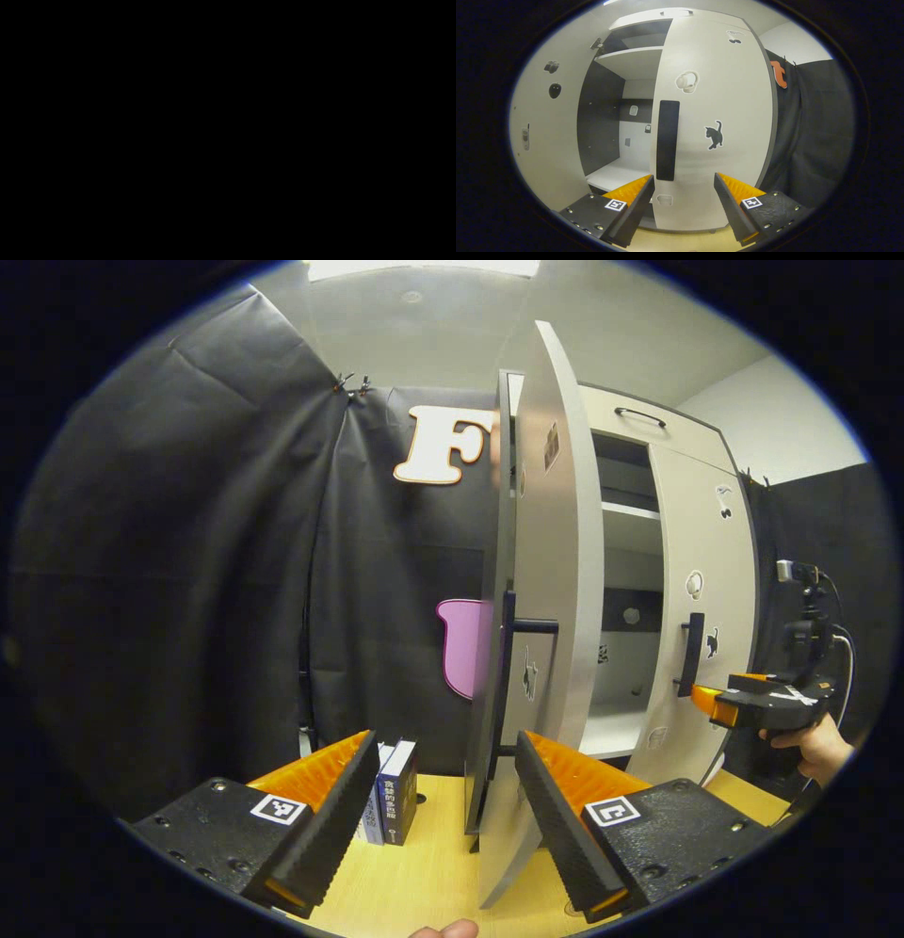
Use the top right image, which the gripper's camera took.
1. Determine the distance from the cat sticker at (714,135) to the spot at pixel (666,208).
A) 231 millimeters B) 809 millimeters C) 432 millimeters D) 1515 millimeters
A
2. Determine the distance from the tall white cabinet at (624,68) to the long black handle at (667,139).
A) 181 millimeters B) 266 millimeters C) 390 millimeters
C
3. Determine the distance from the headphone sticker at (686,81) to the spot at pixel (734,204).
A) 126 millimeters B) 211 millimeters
B
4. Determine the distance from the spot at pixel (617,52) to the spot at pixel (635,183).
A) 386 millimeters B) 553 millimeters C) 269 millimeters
A
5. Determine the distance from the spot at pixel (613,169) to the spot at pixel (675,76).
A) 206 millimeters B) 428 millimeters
B
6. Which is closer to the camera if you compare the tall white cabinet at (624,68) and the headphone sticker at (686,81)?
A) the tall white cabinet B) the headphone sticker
B
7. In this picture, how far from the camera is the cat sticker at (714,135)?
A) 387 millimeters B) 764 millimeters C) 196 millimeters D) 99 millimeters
C
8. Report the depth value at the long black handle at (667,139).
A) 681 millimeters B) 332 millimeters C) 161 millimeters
C
